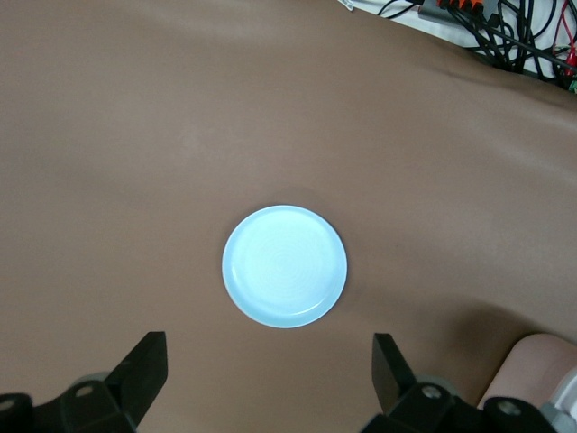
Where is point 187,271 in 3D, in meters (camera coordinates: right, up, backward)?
(-0.164, -0.079, -0.547)

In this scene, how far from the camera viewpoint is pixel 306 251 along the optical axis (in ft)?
1.739

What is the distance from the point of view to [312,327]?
0.543 m

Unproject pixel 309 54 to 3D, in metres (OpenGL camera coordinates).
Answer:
(0.027, 0.244, -0.513)

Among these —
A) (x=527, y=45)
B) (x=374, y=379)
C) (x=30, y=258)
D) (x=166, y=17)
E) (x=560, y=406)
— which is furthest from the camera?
(x=30, y=258)

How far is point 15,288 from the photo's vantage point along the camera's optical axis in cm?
56.4

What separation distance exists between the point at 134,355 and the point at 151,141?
47.1cm

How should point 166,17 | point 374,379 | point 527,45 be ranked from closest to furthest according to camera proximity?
1. point 374,379
2. point 527,45
3. point 166,17

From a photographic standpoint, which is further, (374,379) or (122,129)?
(122,129)

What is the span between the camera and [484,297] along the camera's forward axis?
525 millimetres

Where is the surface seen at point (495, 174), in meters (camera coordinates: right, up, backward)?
(0.300, 0.067, -0.511)

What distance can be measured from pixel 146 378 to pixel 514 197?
0.549 metres

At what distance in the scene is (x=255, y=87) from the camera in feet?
1.708

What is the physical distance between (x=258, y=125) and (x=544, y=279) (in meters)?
0.486

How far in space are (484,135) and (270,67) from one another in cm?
33.1

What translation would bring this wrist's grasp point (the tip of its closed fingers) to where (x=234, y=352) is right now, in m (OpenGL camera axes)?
(-0.079, -0.147, -0.389)

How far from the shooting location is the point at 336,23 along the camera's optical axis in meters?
0.507

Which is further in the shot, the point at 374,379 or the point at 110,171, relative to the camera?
the point at 110,171

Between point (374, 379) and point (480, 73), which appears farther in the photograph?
point (480, 73)

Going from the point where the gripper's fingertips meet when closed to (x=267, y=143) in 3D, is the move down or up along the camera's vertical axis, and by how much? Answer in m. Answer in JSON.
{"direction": "up", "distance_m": 0.177}

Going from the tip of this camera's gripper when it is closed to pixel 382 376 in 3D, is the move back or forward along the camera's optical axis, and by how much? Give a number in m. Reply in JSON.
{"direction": "back", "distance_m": 0.031}

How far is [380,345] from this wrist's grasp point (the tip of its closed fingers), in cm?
5.4

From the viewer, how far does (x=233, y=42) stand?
51.8 centimetres

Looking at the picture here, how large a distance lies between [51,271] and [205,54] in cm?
42.2

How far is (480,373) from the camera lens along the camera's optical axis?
21.02 inches

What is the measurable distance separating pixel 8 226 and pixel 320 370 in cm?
54.9

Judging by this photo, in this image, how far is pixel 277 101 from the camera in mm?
520
